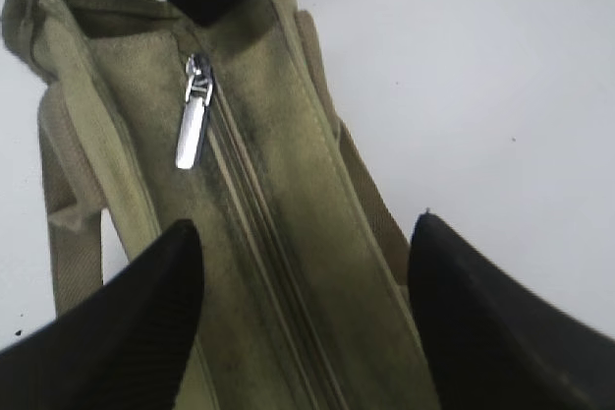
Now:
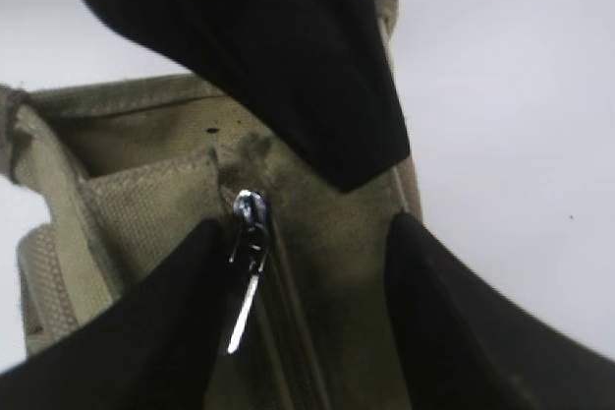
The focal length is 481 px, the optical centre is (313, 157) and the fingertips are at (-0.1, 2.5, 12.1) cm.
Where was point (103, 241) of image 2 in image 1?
[102, 77]
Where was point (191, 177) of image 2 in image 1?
[159, 45]
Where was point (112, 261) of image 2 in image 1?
[109, 91]
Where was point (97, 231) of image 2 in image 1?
[98, 70]
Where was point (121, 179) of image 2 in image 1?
[112, 42]
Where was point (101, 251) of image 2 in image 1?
[101, 83]
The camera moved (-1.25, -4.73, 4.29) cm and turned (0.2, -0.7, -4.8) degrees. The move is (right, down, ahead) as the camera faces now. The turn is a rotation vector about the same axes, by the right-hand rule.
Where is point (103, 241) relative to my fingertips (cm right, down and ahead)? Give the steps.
Match in image 1: (102, 77)
Lens distortion: small
Without the rotation = (102, 77) rotated by (-0.2, 0.7, 4.8) degrees = (116, 62)
Disparity in y = 62 - 241 = -179 px
Pixels from centre = 62 - 157 = -95 px
Depth = (focal length · move down - pixels from centre · move ahead) / disparity = (481 · (-4.73) - (-95) · 4.29) / (-179) = (-2275.13 - (-407.55)) / (-179) = -1867.58 / (-179) = 10.4 cm
Right of the camera = (x - centre x) · depth / focal length = (103 - 313) · 10.4 / 481 = -4.5 cm
Down from the camera = (y - centre y) · depth / focal length = (241 - 157) · 10.4 / 481 = 1.8 cm
Offset = (right, down, depth) - fingertips = (-4.5, 1.8, 10.4) - (-0.1, 2.5, 12.1) = (-4.4, -0.7, -1.7) cm
Would closing now pinch that exact spot? maybe
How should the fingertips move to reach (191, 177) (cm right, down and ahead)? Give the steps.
Match in image 1: (159, 45)
Lens distortion: small
Without the rotation = (159, 45) rotated by (-0.2, 0.7, 4.8) degrees = (175, 35)
Disparity in y = 35 - 177 = -142 px
Pixels from centre = 35 - 157 = -122 px
Depth = (focal length · move down - pixels from centre · move ahead) / disparity = (481 · (-4.73) - (-122) · 4.29) / (-142) = (-2275.13 - (-523.38)) / (-142) = -1751.75 / (-142) = 12.3 cm
Right of the camera = (x - centre x) · depth / focal length = (191 - 313) · 12.3 / 481 = -3.1 cm
Down from the camera = (y - centre y) · depth / focal length = (177 - 157) · 12.3 / 481 = 0.5 cm
Offset = (right, down, depth) - fingertips = (-3.1, 0.5, 12.3) - (-0.1, 2.5, 12.1) = (-3.0, -2.0, 0.2) cm
Would closing now pinch that exact spot? maybe
